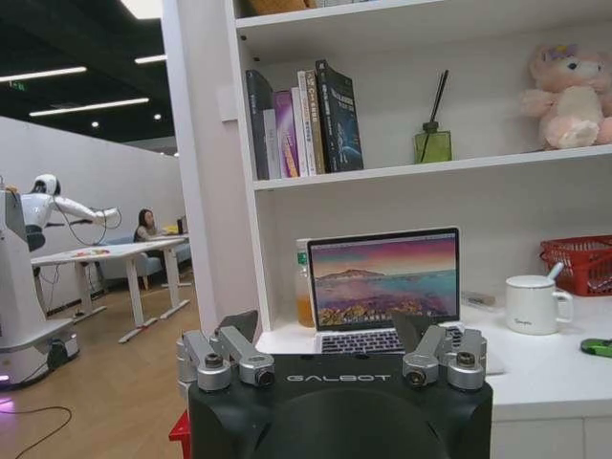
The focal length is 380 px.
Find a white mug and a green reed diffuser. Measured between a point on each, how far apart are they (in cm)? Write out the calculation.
White mug: pixel (534, 313), depth ~ 66.3 cm
Green reed diffuser: pixel (432, 143), depth ~ 93.4 cm
Offset across the image ~ 37.5 cm
Depth offset = 93.4 - 66.3 = 27.1 cm
Distance = sqrt(offset across the image**2 + depth offset**2) = sqrt(37.5**2 + 27.1**2) = 46.3 cm
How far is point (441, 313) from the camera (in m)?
0.73
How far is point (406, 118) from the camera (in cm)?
96.4
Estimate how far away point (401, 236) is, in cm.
69.5
